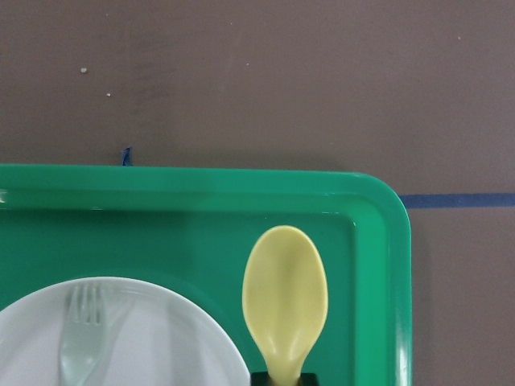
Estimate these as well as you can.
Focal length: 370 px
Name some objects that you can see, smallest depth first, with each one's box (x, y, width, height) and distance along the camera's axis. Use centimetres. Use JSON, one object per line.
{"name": "light green plastic fork", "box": [60, 283, 47, 103], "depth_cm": 22.2}
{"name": "white plate", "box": [0, 277, 249, 109], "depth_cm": 23.0}
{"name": "green tray", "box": [0, 165, 411, 221], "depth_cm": 24.2}

